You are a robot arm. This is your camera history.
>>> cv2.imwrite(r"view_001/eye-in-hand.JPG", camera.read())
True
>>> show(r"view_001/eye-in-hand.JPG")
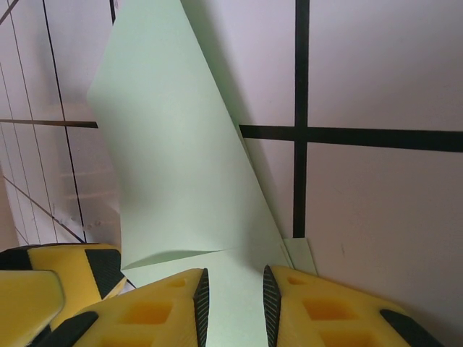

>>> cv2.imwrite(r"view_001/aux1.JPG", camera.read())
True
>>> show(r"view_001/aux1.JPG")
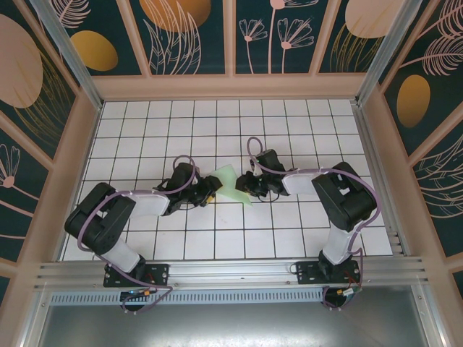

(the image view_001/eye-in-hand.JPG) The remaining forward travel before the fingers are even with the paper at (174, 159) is 0.041 metres.
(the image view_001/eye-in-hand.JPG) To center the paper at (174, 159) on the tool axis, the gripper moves 0.026 metres left and 0.026 metres up.
